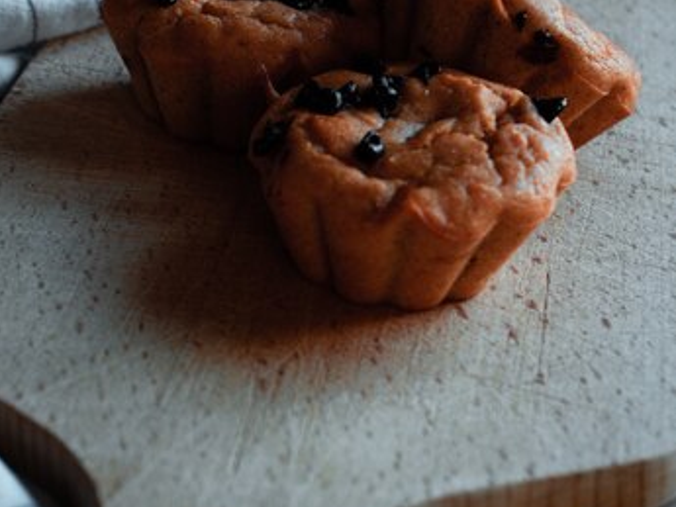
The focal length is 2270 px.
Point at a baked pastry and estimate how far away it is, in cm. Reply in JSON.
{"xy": [410, 181], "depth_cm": 52.1}
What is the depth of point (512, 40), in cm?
56.5
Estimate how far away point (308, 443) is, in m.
0.501
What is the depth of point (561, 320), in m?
0.544
